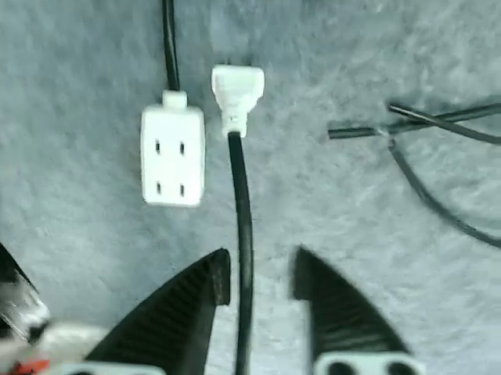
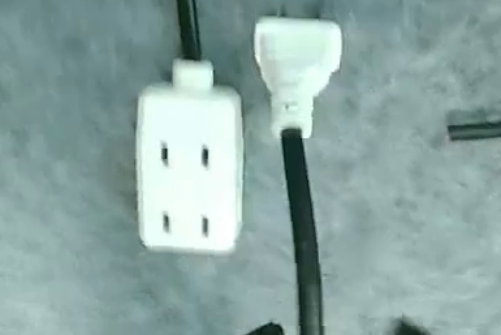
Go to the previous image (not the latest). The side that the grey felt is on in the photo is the left.
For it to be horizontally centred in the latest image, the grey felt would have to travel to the right.
